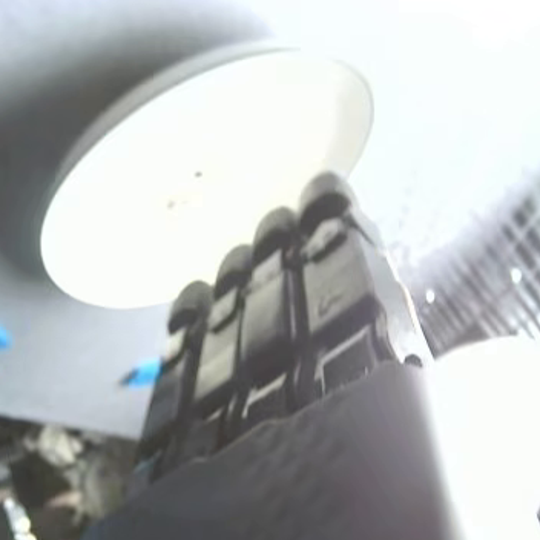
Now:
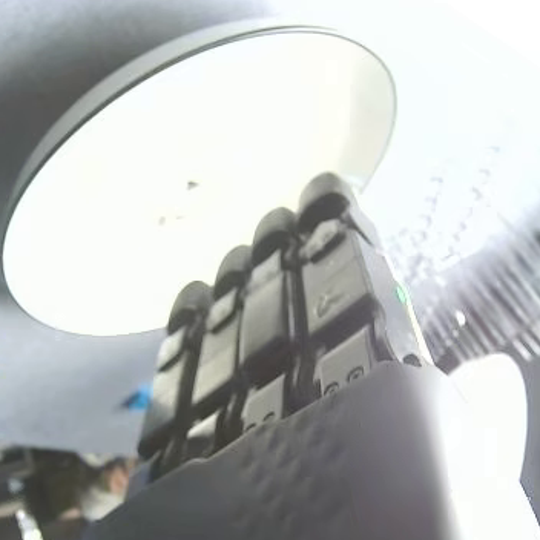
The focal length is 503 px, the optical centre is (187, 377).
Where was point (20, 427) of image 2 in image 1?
[29, 399]
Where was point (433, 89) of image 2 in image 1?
[409, 95]
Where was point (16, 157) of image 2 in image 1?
[55, 149]
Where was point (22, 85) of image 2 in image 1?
[67, 89]
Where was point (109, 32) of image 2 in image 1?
[141, 47]
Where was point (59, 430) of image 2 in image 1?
[61, 404]
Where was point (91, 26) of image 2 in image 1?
[127, 42]
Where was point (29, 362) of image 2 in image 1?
[43, 336]
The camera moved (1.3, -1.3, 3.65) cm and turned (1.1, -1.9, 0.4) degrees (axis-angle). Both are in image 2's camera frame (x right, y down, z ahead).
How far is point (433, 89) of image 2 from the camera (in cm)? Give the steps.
Same point in image 1: (409, 95)
Lens distortion: small
With the camera's turn undone = (409, 95) rotated by (-1.1, 1.9, -0.4) degrees = (425, 102)
Parallax in y = 102 - 89 = 13 px
Pixels from centre = 102 - 377 = -275 px
Depth = (focal length * move down - pixels from centre * move ahead) / parallax = (503 * (-1.3) - (-275) * 3.65) / 13 = (-653.9 - (-1003.75)) / 13 = 349.85 / 13 = 26.9 cm
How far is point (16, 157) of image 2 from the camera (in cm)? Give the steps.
Same point in image 1: (55, 149)
Lens distortion: small
With the camera's turn undone = (55, 149) rotated by (-1.1, 1.9, -0.4) degrees = (72, 163)
Parallax in x = 72 - 16 = 56 px
Pixels from centre = 72 - 187 = -115 px
Depth = (focal length * move right - pixels from centre * move ahead) / parallax = (503 * 1.3 - (-115) * 3.65) / 56 = (653.9 - (-419.75)) / 56 = 1073.65 / 56 = 19.2 cm
